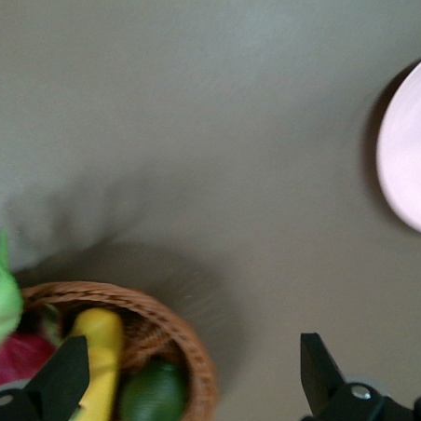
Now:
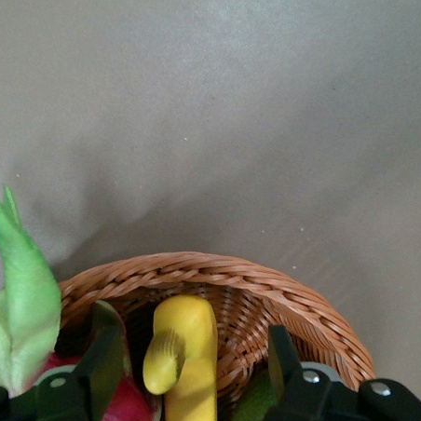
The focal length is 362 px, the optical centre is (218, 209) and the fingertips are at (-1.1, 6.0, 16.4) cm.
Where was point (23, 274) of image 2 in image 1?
[3, 290]
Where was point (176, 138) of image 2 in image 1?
[120, 201]
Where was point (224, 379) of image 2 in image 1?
[127, 362]
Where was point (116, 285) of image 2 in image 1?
[60, 296]
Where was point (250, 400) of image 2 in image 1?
[137, 378]
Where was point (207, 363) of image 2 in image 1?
[110, 351]
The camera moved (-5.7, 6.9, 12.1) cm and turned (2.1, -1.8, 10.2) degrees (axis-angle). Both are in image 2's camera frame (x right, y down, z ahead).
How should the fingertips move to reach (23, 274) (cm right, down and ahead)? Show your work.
Match in image 1: (3, 290)
Lens distortion: small
With the camera's turn undone = (3, 290) rotated by (-2.1, 1.8, -10.2) degrees = (35, 338)
Parallax in y = 338 − 274 = 64 px
Pixels from centre = 338 − 209 = 129 px
Depth = (focal length × move down − pixels from centre × move ahead) ÷ parallax = (362 × 6.9 − 129 × 12.1) ÷ 64 = (2497.8 − 1560.9) ÷ 64 = 936.9 ÷ 64 = 14.6 cm
Right of the camera = (x − centre x) × depth ÷ focal length = (23 − 218) × 14.6 ÷ 362 = -7.9 cm
Down from the camera = (y − centre y) × depth ÷ focal length = (274 − 209) × 14.6 ÷ 362 = 2.6 cm
Offset = (right, down, depth) − fingertips = (-7.9, 2.6, 14.6) − (-1.1, 6.0, 16.4) = (-6.8, -3.4, -1.8) cm
If I closed now, would that point be between the fingertips? no
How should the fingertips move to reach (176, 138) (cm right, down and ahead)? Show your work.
Match in image 1: (120, 201)
Lens distortion: small
With the camera's turn undone = (120, 201) rotated by (-2.1, 1.8, -10.2) degrees = (133, 231)
Parallax in y = 231 − 138 = 93 px
Pixels from centre = 231 − 209 = 22 px
Depth = (focal length × move down − pixels from centre × move ahead) ÷ parallax = (362 × 6.9 − 22 × 12.1) ÷ 93 = (2497.8 − 266.2) ÷ 93 = 2231.6 ÷ 93 = 24.0 cm
Right of the camera = (x − centre x) × depth ÷ focal length = (176 − 218) × 24.0 ÷ 362 = -2.8 cm
Down from the camera = (y − centre y) × depth ÷ focal length = (138 − 209) × 24.0 ÷ 362 = -4.7 cm
Offset = (right, down, depth) − fingertips = (-2.8, -4.7, 24.0) − (-1.1, 6.0, 16.4) = (-1.7, -10.7, 7.6) cm
If I closed now, would that point be between the fingertips? no
